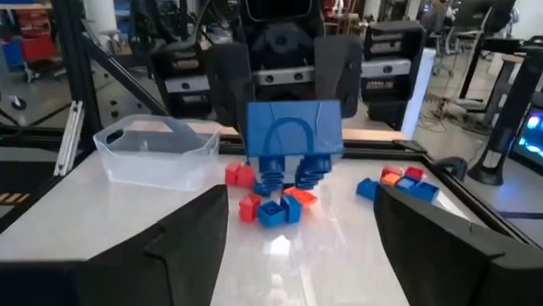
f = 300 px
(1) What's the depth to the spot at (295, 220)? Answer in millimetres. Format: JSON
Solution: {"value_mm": 460}
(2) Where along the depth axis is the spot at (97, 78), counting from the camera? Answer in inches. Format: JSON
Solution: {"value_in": 27.1}
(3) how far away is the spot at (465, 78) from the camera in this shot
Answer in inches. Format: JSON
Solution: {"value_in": 146.6}
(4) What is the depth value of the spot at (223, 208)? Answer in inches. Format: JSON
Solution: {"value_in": 3.9}
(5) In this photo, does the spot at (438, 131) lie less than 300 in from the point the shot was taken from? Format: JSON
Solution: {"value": true}
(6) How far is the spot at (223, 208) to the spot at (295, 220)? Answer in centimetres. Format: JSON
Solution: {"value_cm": 37.4}
